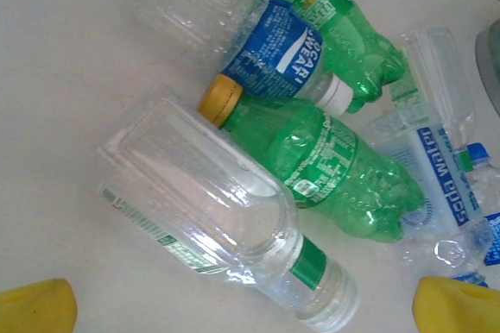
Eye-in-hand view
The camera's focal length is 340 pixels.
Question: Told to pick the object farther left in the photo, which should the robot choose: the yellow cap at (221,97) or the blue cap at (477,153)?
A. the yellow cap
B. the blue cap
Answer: A

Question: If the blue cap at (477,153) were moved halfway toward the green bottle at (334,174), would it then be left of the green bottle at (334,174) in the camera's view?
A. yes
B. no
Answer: B

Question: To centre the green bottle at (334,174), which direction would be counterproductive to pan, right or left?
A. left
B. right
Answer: A

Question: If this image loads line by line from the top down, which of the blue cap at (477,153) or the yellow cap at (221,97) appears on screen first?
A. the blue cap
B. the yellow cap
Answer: B

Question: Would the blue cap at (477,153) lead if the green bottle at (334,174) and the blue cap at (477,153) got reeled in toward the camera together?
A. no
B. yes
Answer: A

